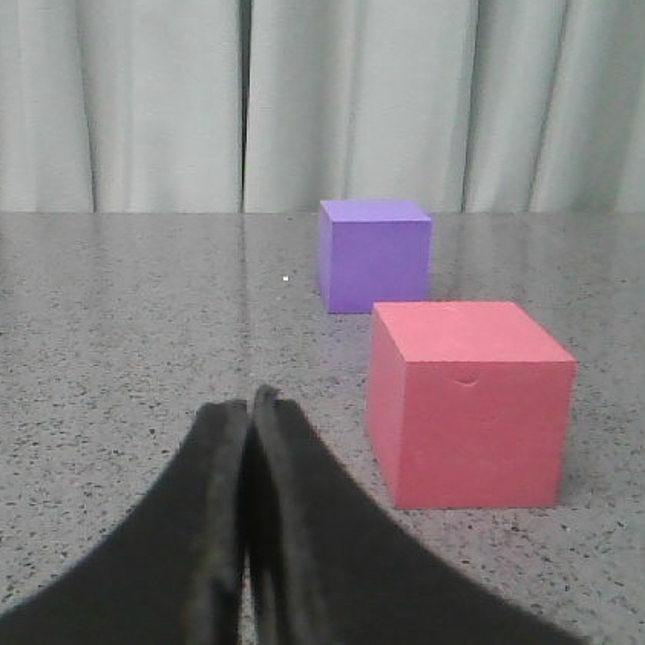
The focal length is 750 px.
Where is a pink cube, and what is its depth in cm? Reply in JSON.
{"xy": [469, 379], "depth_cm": 26.9}
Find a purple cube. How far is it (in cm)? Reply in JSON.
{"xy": [374, 242], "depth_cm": 45.8}
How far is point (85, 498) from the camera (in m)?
0.290
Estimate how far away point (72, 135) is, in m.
0.679
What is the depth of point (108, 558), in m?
0.071
